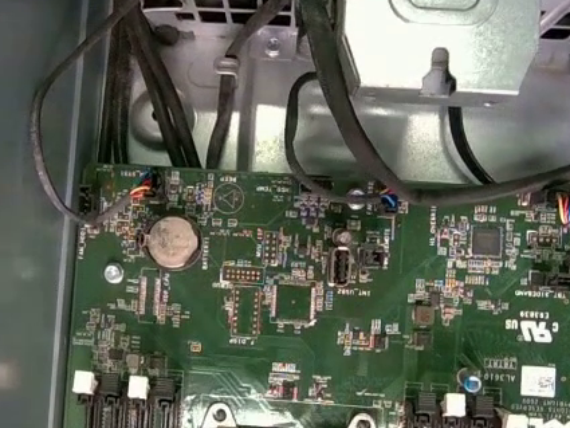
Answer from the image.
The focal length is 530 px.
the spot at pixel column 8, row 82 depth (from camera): 159 millimetres
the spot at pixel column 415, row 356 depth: 208 millimetres
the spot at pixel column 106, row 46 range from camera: 227 millimetres
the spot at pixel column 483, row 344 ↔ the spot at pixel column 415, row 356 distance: 27 millimetres
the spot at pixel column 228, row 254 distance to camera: 211 millimetres
